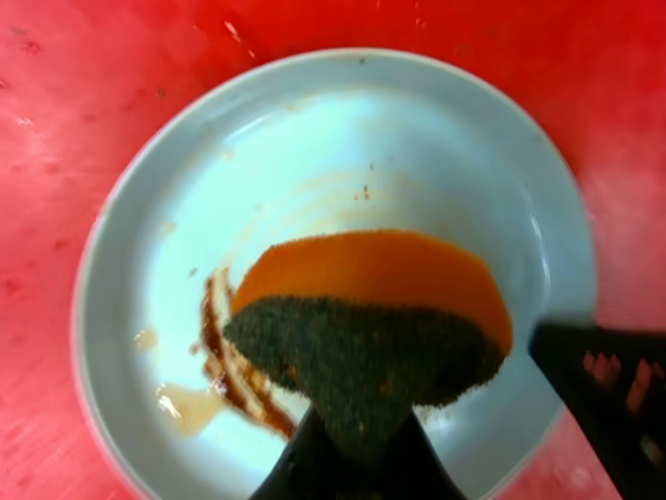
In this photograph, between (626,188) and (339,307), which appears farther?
(626,188)

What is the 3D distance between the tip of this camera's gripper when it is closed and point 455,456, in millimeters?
115

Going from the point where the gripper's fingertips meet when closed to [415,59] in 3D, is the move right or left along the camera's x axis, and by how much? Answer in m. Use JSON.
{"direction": "right", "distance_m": 0.023}

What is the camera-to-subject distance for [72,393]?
16.4cm

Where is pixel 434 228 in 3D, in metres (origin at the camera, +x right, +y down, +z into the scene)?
(0.039, -0.008, 0.171)

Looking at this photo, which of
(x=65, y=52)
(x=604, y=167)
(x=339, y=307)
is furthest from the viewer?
(x=604, y=167)

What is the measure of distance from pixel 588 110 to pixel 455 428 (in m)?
0.146

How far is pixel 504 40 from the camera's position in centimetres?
16.8

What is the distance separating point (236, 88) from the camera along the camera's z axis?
0.145 m

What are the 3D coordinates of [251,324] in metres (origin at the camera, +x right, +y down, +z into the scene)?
(-0.015, 0.013, 0.083)

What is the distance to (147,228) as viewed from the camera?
0.507 feet

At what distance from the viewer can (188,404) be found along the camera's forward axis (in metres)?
0.167

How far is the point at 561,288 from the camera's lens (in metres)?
0.187

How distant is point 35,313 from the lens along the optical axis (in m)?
0.156

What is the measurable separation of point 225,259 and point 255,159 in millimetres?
36

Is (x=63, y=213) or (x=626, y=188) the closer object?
(x=63, y=213)

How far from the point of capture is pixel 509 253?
0.181m

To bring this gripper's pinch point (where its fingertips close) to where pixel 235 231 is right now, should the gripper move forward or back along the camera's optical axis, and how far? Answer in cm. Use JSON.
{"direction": "forward", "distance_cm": 6.4}

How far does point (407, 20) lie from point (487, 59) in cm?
3.5

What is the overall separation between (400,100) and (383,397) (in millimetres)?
116

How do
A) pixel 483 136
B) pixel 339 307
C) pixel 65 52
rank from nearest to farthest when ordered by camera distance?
1. pixel 339 307
2. pixel 65 52
3. pixel 483 136

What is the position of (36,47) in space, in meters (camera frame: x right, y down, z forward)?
(-0.090, -0.061, 0.142)

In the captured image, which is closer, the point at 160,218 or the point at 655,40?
the point at 160,218

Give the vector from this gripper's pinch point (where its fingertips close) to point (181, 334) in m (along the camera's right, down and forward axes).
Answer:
(-0.059, -0.004, 0.067)

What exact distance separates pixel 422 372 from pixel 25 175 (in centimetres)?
14.1

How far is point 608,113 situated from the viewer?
182 millimetres
